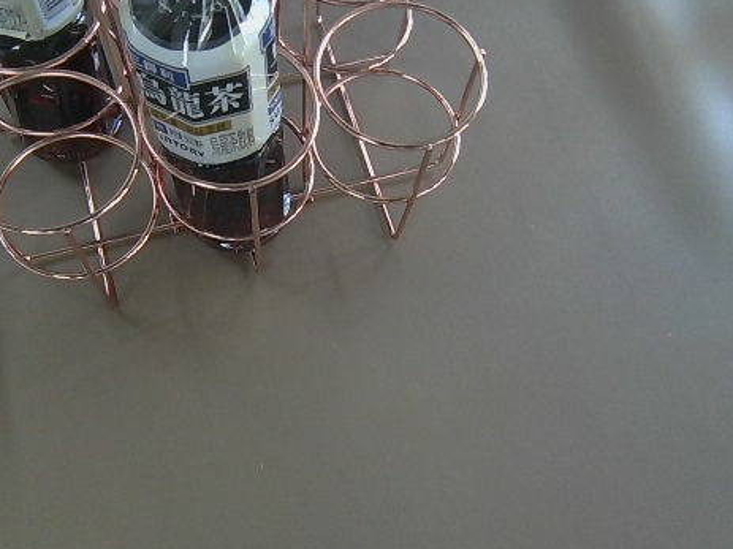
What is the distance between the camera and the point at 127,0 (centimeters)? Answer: 28.9 cm
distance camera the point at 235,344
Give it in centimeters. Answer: 42.8 cm
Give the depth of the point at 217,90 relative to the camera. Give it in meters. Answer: 0.304 m
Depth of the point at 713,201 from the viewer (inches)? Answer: 19.7 in
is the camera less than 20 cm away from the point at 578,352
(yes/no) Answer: no
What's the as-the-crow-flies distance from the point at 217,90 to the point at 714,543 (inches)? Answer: 14.3 in
